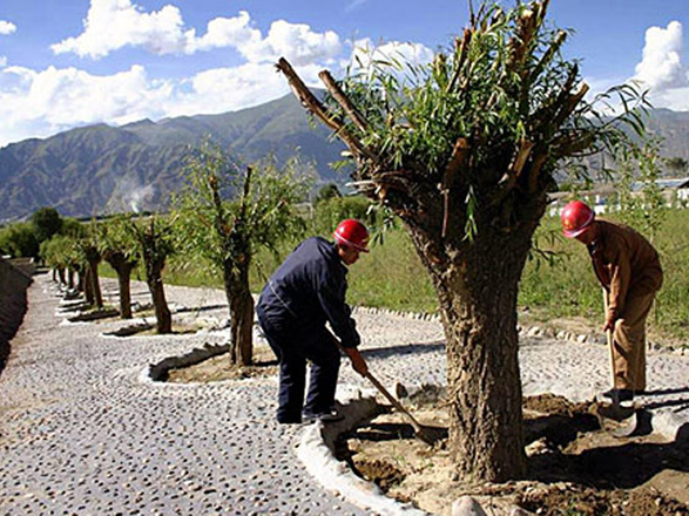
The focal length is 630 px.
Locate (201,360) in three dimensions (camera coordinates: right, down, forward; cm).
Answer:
(-210, 151, 929)

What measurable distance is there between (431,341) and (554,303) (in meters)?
2.70

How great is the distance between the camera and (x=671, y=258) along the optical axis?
1078 centimetres

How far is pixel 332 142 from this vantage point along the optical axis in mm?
4311

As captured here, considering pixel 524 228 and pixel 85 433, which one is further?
pixel 85 433

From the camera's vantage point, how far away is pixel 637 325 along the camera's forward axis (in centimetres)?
518

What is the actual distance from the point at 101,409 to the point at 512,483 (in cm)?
430

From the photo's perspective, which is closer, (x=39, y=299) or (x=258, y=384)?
(x=258, y=384)

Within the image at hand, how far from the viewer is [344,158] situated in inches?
164

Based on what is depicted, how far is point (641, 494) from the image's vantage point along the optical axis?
377cm

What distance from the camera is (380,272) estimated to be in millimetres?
16235

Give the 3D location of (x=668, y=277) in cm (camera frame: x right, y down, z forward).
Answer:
(509, 30, 980)

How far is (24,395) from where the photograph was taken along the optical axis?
7.84 m

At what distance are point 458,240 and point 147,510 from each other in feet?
8.30

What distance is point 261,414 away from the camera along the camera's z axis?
222 inches

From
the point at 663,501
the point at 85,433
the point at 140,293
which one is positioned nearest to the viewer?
the point at 663,501

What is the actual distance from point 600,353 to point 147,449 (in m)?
5.27

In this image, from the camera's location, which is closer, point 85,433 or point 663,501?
point 663,501

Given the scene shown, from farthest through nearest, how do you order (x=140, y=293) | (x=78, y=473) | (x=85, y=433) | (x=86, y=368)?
(x=140, y=293), (x=86, y=368), (x=85, y=433), (x=78, y=473)

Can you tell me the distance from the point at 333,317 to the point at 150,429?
2.03m

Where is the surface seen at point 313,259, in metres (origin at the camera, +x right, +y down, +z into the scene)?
(-0.24, 0.01, 5.01)

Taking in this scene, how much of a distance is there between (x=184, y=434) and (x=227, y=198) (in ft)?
12.4

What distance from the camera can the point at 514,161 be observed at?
137 inches
